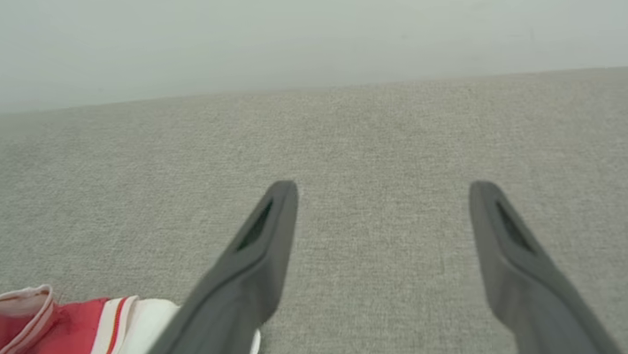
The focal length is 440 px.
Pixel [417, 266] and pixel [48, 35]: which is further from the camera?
pixel [48, 35]
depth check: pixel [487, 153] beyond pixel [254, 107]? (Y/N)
N
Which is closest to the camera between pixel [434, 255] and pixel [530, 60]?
pixel [434, 255]
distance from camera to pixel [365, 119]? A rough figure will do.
approx. 370 mm
